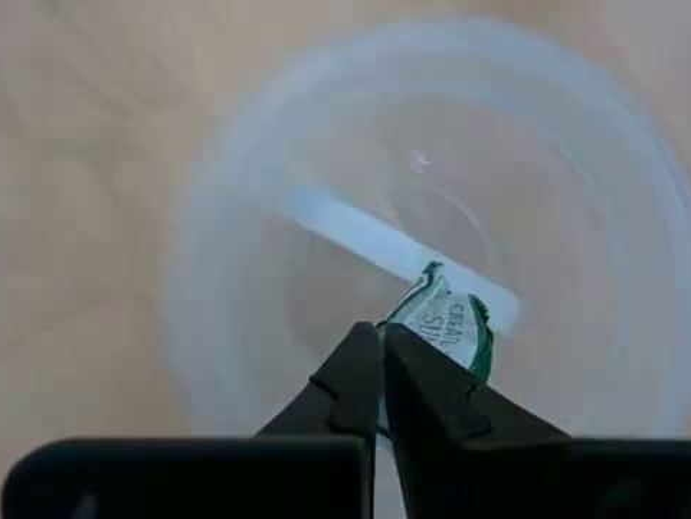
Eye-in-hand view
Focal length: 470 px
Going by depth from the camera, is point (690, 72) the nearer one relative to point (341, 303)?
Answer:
no
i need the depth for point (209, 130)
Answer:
Its depth is about 147 mm.
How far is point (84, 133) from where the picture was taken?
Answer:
Its depth is about 141 mm.
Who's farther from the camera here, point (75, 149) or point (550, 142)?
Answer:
I think point (550, 142).
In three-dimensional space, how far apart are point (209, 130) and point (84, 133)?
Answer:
Roughly 38 mm.
